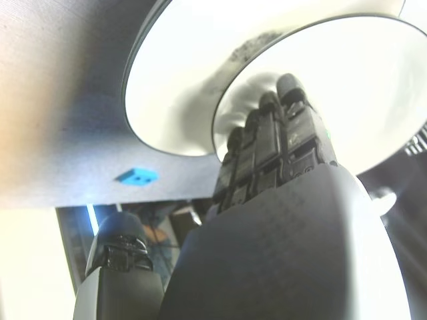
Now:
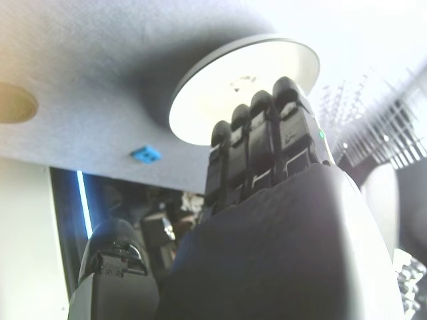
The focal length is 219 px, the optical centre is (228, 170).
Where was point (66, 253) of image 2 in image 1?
[78, 281]
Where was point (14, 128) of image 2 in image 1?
out of view
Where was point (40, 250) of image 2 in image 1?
[49, 281]
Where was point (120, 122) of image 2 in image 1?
[80, 151]
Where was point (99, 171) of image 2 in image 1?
[86, 202]
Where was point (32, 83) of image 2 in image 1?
out of view
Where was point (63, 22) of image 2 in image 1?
out of view
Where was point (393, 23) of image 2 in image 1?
out of view
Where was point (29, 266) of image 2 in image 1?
[39, 301]
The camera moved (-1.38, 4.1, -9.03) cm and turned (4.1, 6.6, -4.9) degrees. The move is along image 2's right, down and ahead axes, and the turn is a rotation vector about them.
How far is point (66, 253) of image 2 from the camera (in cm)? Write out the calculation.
Same point in image 1: (78, 281)
Lens distortion: small
Without the rotation = (78, 281) rotated by (-4.1, -6.6, 4.9) degrees = (19, 297)
Parallax in x = 19 − 66 = -47 px
Pixels from centre = 19 − 228 = -209 px
Depth = (focal length × move right − pixels from centre × move ahead) / parallax = (219 × (-1.38) − (-209) × (-9.03)) / (-47) = (-302.22 − 1887.27) / (-47) = -2189.49 / (-47) = 46.6 cm
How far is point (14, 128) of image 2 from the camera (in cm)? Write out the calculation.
Same point in image 1: out of view, so can't triangulate
Estimated depth ≈ 19.8 cm
